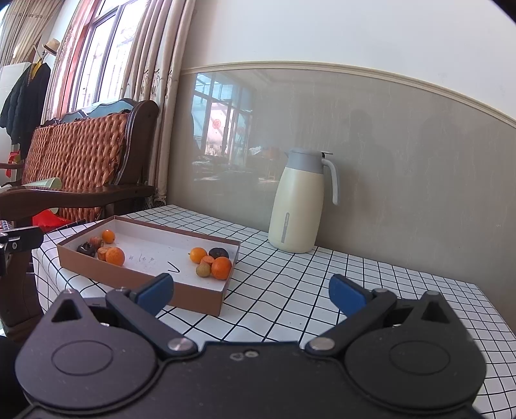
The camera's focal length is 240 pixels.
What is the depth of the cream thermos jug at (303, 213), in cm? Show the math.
Actual span ≈ 26.7 cm
Edge pixels: (295, 252), (317, 151)
Apparent span = √((317 - 295)² + (252 - 151)²) = 103 px
Depth = focal length × actual span / apparent span = 240 × 26.7 / 103 = 62.2 cm
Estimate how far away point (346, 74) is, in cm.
60.2
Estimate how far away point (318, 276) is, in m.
0.519
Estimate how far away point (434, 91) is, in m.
0.492
